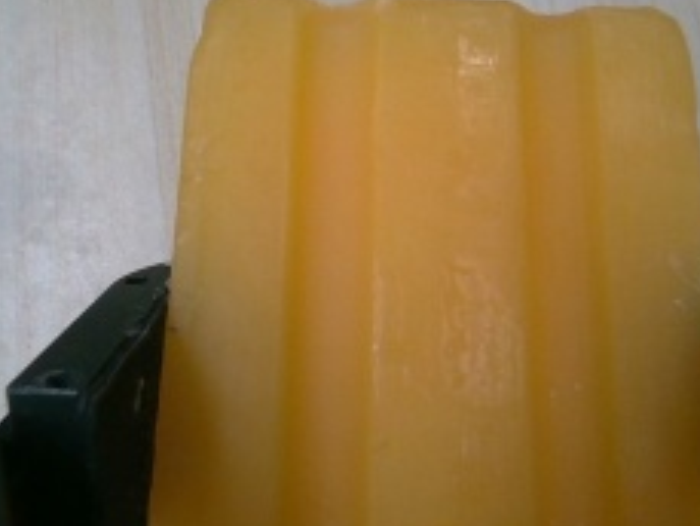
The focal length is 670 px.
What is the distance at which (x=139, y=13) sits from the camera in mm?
189

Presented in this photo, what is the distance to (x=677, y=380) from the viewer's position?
3.04 inches

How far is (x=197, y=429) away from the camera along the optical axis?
7.8cm

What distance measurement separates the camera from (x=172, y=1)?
190mm

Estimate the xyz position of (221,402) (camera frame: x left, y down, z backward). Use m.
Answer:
(0.015, 0.016, -0.078)

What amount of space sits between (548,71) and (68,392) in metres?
0.069

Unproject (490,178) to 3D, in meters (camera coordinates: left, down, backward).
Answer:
(-0.017, -0.010, -0.082)

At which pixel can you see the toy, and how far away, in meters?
(438, 328), 0.078 meters

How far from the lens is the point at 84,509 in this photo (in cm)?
6.7

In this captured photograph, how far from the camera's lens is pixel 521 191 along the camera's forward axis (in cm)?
8.2

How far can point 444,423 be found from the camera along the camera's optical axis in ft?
0.248

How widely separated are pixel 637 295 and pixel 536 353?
1.4cm

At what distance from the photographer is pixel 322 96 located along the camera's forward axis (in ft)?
0.284

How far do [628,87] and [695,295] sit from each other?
2.8 cm
